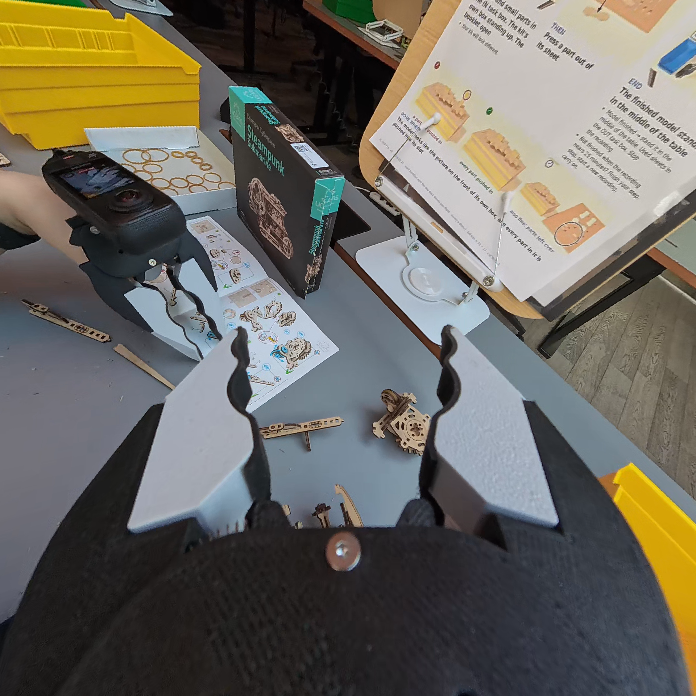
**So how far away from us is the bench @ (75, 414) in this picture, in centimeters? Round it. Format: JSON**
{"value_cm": 27}

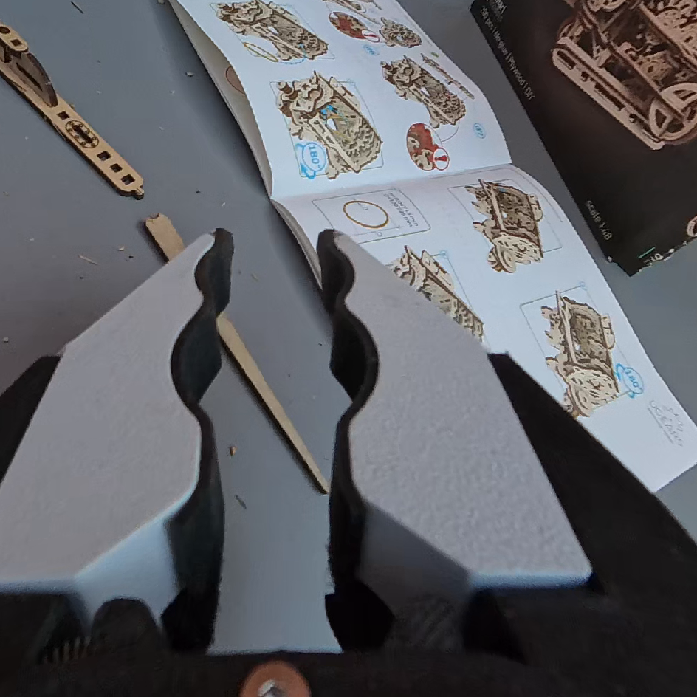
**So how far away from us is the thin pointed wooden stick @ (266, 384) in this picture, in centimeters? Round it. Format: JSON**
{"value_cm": 18}

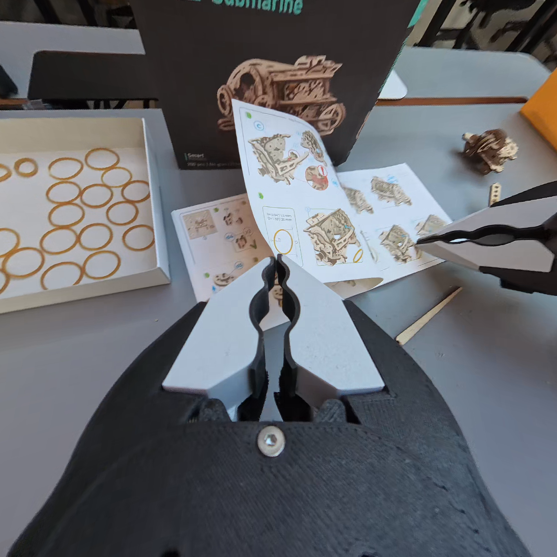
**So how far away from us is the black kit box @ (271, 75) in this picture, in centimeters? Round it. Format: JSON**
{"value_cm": 18}

